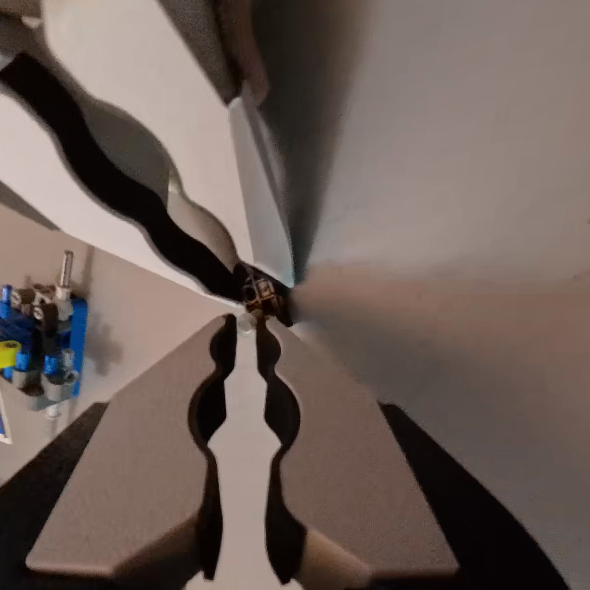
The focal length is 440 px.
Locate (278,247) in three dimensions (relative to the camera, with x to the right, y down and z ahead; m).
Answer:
(-0.006, -0.013, 0.137)

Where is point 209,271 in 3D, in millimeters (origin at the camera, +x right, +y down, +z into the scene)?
(-30, -6, 146)

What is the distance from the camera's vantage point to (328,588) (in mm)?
63

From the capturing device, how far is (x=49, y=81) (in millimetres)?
112

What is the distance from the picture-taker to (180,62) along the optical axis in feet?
0.321

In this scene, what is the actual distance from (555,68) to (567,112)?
0.011 metres

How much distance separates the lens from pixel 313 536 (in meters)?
0.064

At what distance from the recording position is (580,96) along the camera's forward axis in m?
0.123

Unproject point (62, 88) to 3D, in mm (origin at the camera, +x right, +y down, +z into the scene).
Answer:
(-60, -51, 115)

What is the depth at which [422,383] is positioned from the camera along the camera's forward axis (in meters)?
0.143

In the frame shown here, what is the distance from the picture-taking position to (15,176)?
11.6 centimetres

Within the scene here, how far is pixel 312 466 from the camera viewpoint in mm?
78

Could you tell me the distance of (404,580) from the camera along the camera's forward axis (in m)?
0.059
